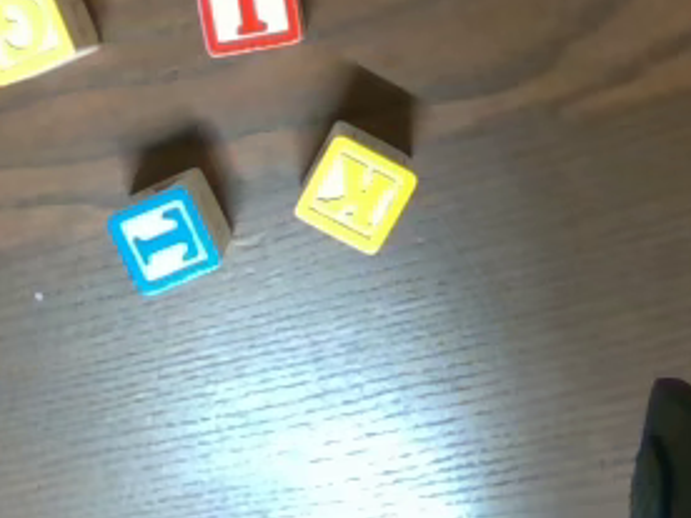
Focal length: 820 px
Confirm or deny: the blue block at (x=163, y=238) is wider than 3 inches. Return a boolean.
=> False
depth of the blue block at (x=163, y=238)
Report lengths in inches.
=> 10.7 inches.
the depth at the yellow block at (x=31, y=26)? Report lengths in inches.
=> 10.2 inches.
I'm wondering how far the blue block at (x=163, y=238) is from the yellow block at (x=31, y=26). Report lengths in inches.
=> 3.2 inches.
